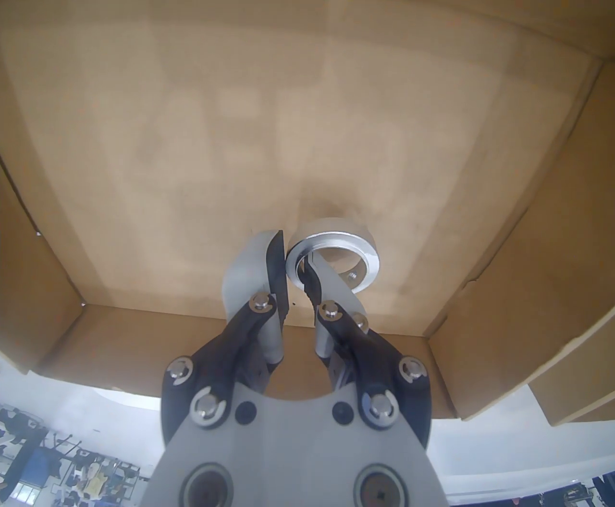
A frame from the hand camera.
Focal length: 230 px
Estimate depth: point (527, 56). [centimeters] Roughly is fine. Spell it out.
Eight centimetres.

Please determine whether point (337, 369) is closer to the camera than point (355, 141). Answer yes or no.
Yes.

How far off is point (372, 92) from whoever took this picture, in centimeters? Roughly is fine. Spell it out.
Ten centimetres.

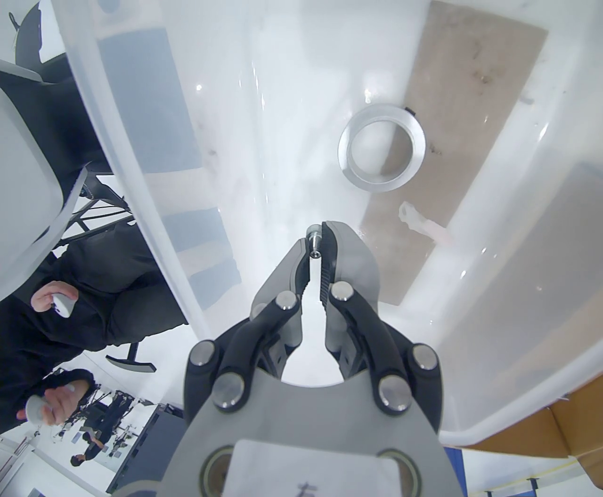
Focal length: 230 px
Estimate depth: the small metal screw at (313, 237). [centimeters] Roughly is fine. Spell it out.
Twelve centimetres.

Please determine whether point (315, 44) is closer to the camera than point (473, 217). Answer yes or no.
Yes.

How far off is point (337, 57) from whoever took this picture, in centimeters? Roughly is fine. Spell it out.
Twelve centimetres.

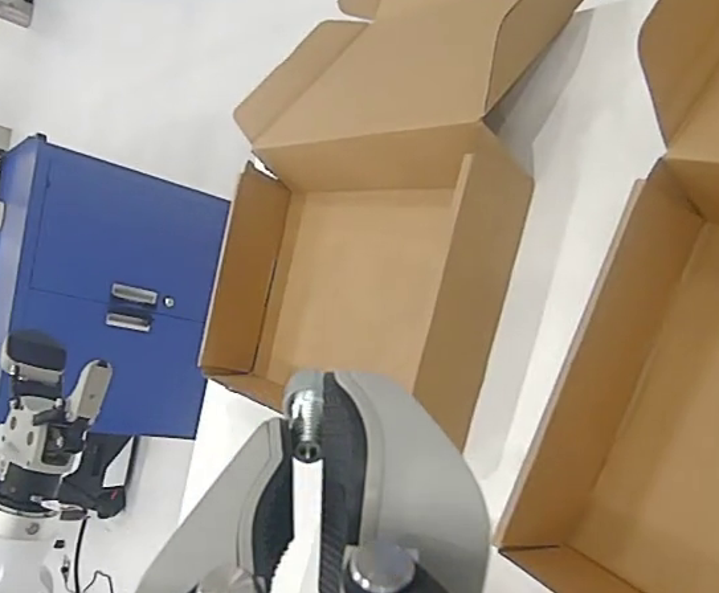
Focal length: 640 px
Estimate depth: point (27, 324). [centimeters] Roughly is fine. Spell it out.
One hundred twenty-five centimetres.

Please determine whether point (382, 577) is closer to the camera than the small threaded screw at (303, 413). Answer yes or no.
Yes.

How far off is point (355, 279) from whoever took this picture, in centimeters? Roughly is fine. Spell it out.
Sixty centimetres.

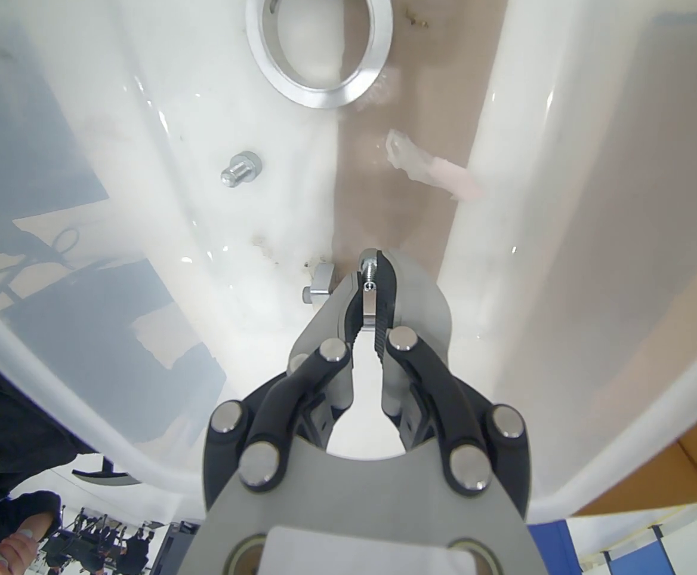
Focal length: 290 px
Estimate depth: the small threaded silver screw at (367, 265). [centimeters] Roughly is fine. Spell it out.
Twelve centimetres.

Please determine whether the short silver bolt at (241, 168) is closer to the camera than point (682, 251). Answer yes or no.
No.

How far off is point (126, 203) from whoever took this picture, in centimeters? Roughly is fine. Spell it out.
Fifteen centimetres.

